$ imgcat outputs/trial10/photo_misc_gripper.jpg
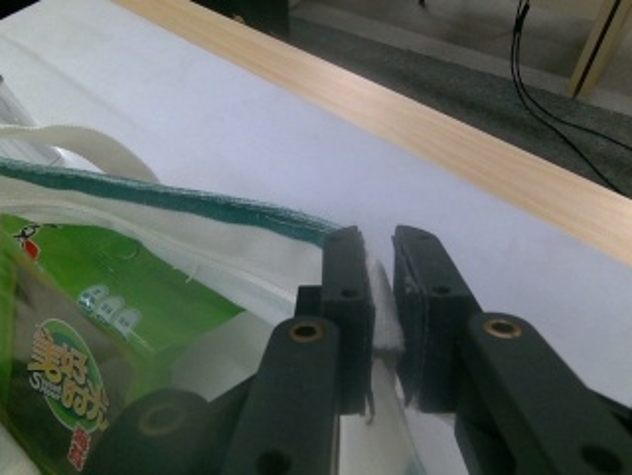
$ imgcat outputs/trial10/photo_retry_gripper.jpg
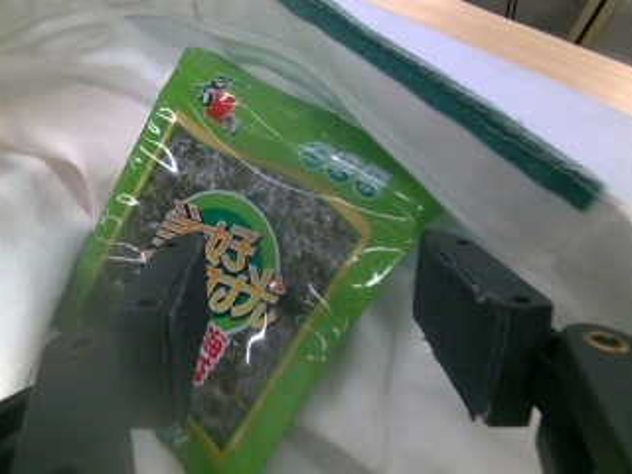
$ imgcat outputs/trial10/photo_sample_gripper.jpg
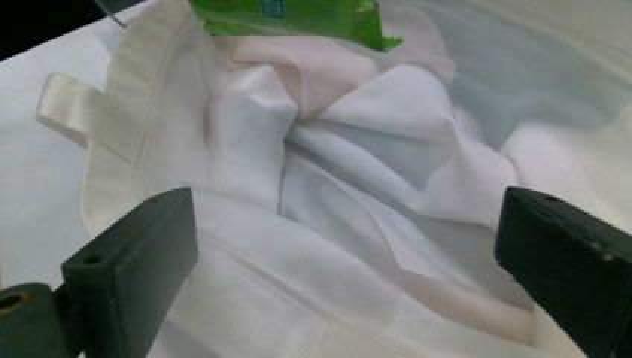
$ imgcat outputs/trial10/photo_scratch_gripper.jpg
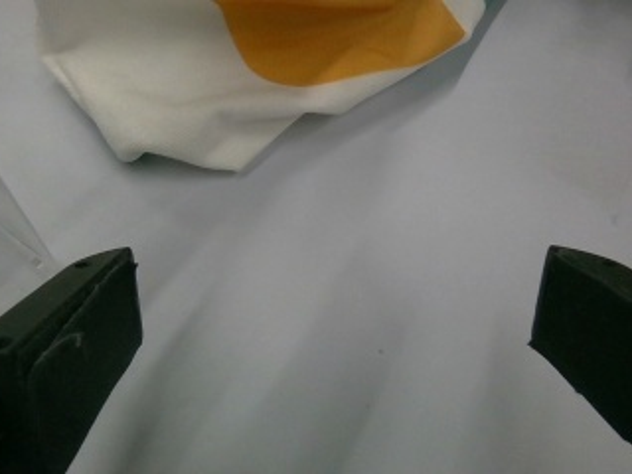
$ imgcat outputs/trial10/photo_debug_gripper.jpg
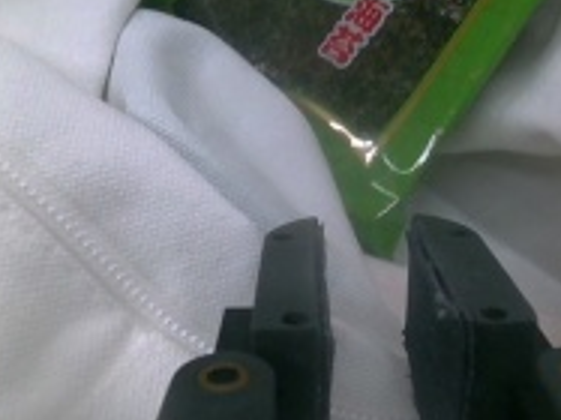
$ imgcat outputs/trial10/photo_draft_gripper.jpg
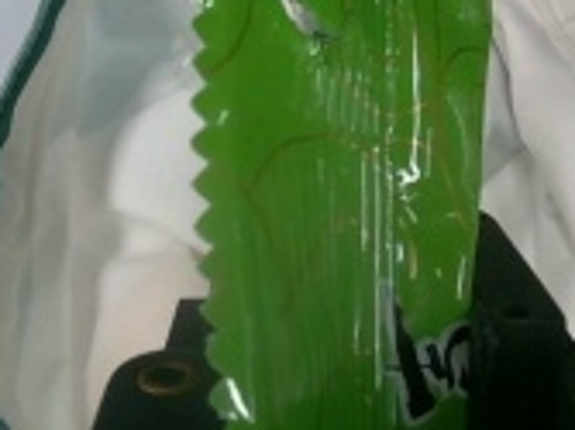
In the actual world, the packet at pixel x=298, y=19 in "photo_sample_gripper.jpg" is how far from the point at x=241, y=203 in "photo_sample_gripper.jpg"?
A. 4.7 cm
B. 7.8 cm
B
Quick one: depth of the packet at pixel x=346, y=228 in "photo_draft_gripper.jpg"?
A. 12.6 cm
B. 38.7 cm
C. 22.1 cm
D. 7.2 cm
D
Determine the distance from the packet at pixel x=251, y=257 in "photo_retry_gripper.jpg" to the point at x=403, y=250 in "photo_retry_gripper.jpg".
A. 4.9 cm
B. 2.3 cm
A
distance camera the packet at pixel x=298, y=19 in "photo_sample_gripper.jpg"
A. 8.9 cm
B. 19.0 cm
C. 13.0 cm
C
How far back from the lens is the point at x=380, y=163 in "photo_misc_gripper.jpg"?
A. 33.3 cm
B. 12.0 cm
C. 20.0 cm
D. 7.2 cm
A
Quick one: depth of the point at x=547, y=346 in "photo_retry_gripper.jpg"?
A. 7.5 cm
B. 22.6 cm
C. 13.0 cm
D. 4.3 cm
A
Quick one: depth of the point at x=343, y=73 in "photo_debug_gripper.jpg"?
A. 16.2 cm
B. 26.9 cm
A
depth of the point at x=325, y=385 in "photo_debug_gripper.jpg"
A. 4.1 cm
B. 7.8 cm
B
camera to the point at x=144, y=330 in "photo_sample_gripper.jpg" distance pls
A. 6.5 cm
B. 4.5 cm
A
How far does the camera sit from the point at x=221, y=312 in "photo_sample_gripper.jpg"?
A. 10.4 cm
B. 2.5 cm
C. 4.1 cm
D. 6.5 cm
A
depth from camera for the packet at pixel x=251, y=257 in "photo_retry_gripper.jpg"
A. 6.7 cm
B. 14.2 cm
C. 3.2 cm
B
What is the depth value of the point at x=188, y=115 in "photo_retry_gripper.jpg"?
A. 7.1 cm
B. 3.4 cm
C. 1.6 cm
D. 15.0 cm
D
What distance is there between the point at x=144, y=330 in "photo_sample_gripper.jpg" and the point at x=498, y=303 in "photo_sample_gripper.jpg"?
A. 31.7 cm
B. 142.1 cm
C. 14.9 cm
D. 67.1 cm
C
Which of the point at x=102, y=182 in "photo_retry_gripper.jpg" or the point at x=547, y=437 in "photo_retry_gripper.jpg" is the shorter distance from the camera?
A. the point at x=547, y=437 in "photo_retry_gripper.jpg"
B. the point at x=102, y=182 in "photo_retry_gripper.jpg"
A
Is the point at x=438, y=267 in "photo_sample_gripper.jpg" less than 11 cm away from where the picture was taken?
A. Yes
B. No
B
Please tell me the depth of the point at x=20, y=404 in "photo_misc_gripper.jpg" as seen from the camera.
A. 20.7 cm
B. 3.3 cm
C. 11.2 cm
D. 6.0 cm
A
